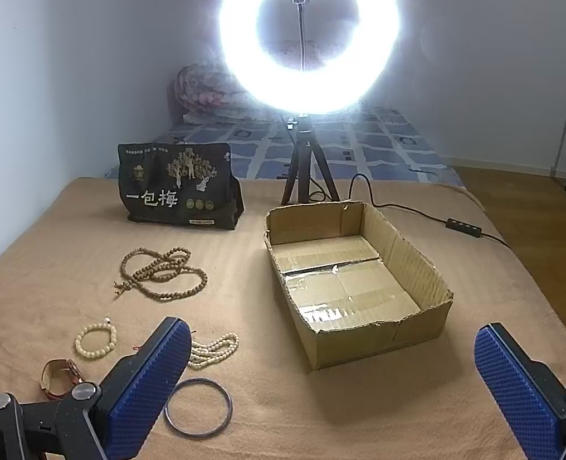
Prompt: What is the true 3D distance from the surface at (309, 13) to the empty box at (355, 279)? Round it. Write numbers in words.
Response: forty-one centimetres

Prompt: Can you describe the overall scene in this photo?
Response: A peach-coloured cloth covers a surface where an open cardboard box, a black bag and several pieces of beaded jewellery are laid out. A bright ring light on a small tripod stands at the back, with a blue patterned bed or mat and some bundled floral fabric behind it. The gripper's two blue pads show at the lower left and right.

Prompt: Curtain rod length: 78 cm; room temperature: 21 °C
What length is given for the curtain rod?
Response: 78 cm

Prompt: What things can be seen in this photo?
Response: There is a ring light on a tripod, a cable with a small inline control, a black bag with Chinese writing, an open cardboard box, a long string of brown beads, a pale bead bracelet, a strand of pale beads, a dark bangle, a reddish-brown item that looks like a watch, a peach cloth, bundled floral fabric, a blue patterned bed or mat, a wooden floor and the gripper's blue pads.

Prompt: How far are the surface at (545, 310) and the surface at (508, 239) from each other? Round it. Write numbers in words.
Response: ninety-three centimetres

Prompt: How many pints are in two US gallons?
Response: There are 16 US pints in two US gallons.

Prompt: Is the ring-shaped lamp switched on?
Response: Yes, the ring-shaped lamp is glowing brightly.

